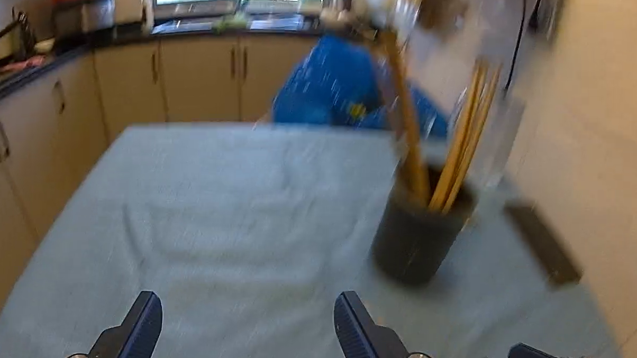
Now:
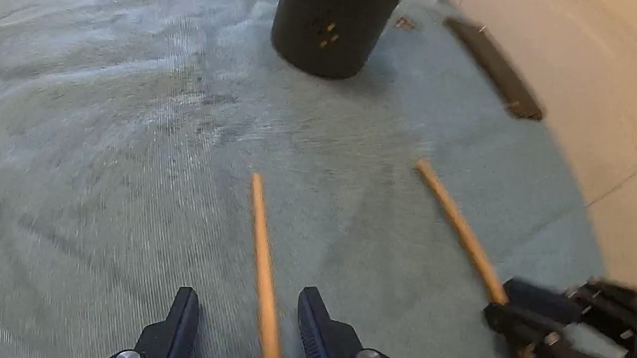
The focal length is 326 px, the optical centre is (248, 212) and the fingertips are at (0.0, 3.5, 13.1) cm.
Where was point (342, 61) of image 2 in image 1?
[420, 275]
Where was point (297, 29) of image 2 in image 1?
[390, 254]
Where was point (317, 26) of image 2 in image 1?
[404, 252]
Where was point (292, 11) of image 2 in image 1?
[386, 243]
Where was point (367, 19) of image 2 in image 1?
[437, 249]
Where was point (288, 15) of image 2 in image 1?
[383, 244]
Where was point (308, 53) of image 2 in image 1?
[398, 268]
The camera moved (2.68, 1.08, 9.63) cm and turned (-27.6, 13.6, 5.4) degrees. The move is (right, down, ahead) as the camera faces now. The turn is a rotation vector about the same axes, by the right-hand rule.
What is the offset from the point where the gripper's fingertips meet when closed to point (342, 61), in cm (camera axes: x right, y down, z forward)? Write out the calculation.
Match in image 1: (420, 275)
Lens distortion: too large to triangulate
Depth by eye: about 19.8 cm
Right of the camera: about 6.4 cm
Down from the camera: about -10.2 cm
From the fingertips = (right, down, depth) - fingertips = (6.4, -10.2, 19.8) - (0.0, 3.5, 13.1) = (6.4, -13.7, 6.7) cm
Between the fingers? no
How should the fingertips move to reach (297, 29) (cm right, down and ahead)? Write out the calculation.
Match in image 1: (390, 254)
Lens distortion: too large to triangulate
Depth by eye: about 18.8 cm
Right of the camera: about 3.2 cm
Down from the camera: about -12.0 cm
From the fingertips = (right, down, depth) - fingertips = (3.2, -12.0, 18.8) - (0.0, 3.5, 13.1) = (3.2, -15.5, 5.7) cm
Between the fingers? no
